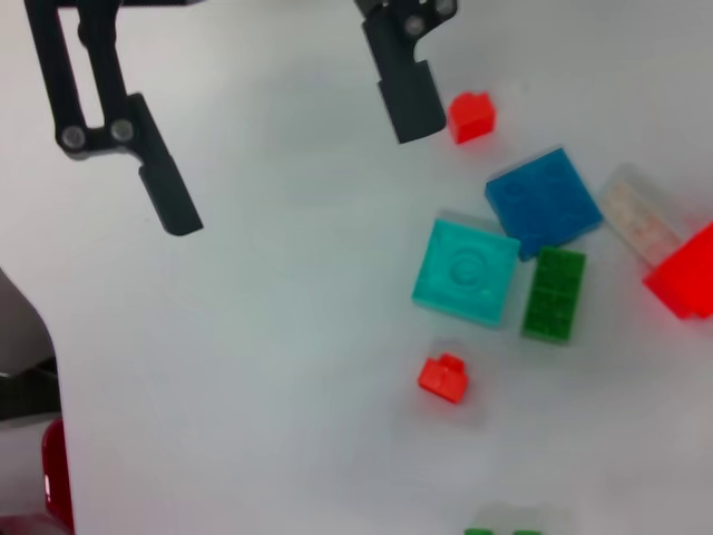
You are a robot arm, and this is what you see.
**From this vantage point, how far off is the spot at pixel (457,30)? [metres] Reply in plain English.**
From where the picture was taken, the spot at pixel (457,30) is about 0.280 m away.

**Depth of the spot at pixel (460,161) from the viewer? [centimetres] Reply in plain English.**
The spot at pixel (460,161) has a depth from the camera of 26.4 cm.

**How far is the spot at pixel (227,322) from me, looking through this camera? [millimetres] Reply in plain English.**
The camera is separated from the spot at pixel (227,322) by 257 mm.

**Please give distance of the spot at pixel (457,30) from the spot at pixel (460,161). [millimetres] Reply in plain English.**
The distance of the spot at pixel (457,30) from the spot at pixel (460,161) is about 58 mm.

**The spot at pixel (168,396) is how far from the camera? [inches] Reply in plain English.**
In camera coordinates, the spot at pixel (168,396) has a depth of 9.9 in.

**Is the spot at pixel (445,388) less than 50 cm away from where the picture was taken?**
Yes

